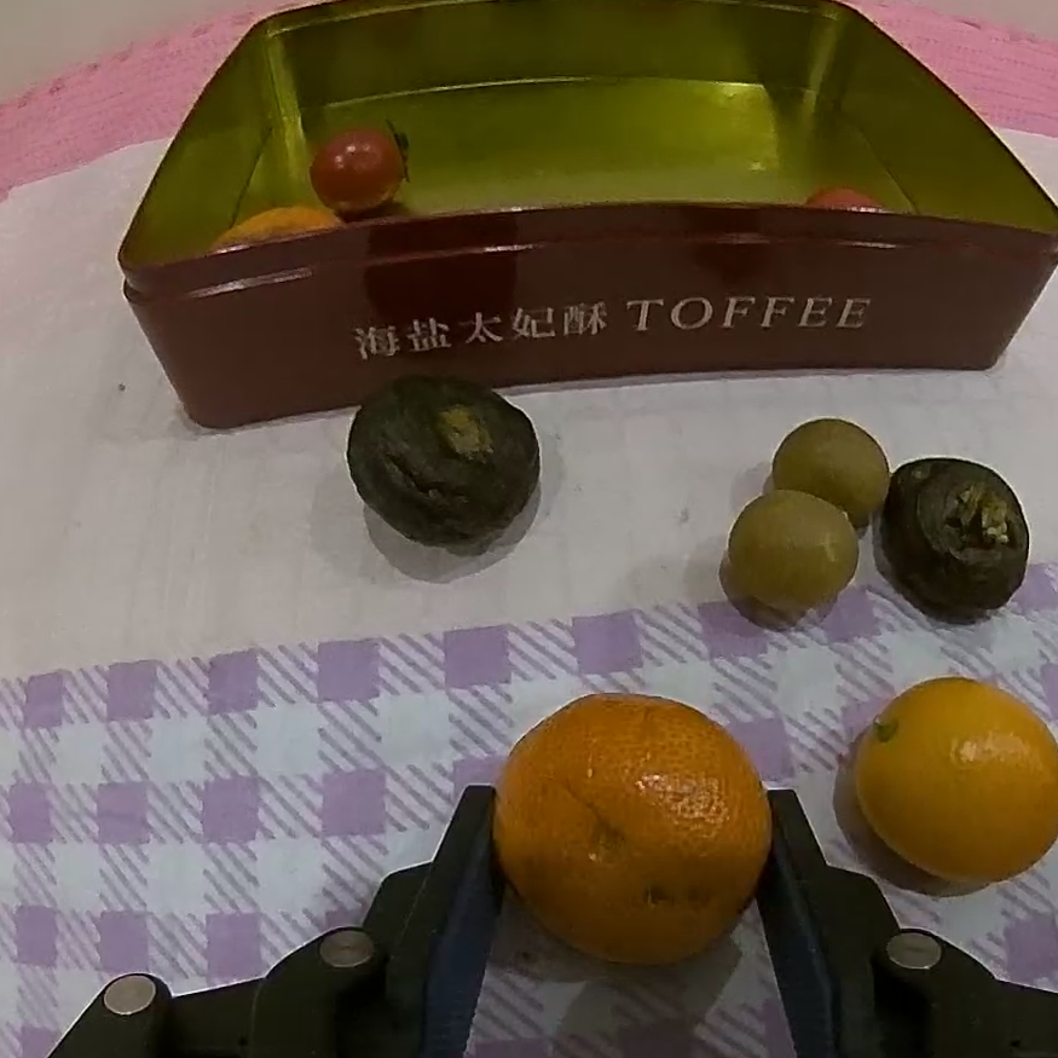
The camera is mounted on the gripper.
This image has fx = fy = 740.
Along the horizontal axis of the image, is the dark fruit at 444,457 left or right of the orange at 632,811?
left
In the robot's view, is the orange at 632,811 narrower than 6 centimeters? True or false?
true
With the orange at 632,811 as the fixed target, is the dark fruit at 444,457 moved down or up in the image?
down
